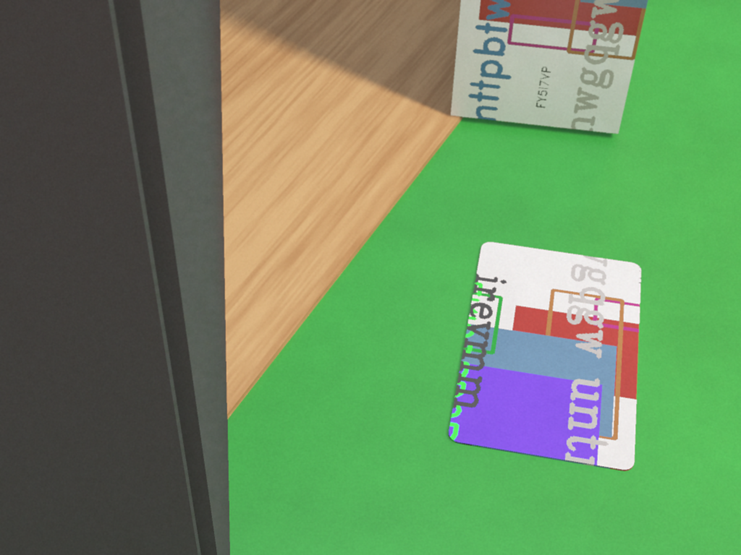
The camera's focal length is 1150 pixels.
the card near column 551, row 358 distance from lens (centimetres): 36
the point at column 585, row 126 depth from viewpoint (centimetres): 43
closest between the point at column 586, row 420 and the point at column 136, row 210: point at column 136, row 210
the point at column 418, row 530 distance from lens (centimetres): 32
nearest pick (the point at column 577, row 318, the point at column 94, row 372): point at column 94, row 372
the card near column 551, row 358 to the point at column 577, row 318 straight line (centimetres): 2
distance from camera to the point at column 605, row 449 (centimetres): 33
